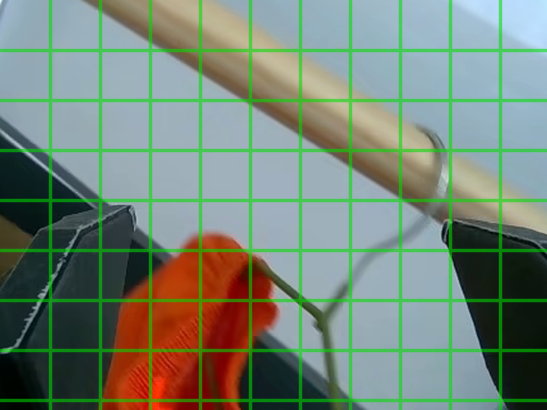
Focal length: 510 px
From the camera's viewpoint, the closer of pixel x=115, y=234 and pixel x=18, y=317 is pixel x=18, y=317.
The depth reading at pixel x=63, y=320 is 6.6 cm.
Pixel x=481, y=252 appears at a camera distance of 9.3 cm.
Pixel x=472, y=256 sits 9.6 cm from the camera.
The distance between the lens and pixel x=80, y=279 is 7.2 cm.
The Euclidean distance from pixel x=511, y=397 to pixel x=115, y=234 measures 7.3 cm.
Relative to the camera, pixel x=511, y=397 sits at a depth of 8.4 cm.
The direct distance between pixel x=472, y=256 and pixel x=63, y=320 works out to 7.2 cm.
